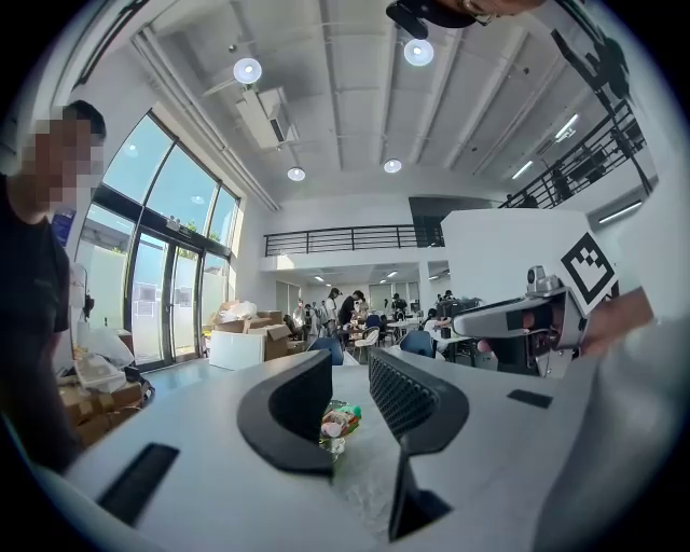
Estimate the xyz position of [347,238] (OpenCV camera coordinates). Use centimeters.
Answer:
(2.4, -105.1, 487.1)

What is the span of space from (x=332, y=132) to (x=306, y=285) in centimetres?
590.9

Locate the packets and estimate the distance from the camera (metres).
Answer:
(340, 419), 0.344 metres

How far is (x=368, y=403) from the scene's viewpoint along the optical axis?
2.135ft

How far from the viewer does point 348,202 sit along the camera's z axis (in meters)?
4.988

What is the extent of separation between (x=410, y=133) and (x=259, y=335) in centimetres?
616.1

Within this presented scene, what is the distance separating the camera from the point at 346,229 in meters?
4.839

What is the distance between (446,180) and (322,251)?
507.5 cm

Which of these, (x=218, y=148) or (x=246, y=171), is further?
(x=246, y=171)

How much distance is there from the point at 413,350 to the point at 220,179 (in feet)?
17.250

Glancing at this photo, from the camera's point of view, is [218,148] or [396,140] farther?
[396,140]

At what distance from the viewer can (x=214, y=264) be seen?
3.175m

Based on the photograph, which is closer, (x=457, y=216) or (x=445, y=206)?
(x=457, y=216)

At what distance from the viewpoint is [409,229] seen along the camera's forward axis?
4.847 meters

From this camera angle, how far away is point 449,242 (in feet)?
14.013

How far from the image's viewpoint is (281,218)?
16.476ft

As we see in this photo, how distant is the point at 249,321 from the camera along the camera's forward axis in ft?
9.008

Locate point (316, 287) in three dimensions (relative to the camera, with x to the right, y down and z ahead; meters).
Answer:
(-1.392, 0.641, 7.332)
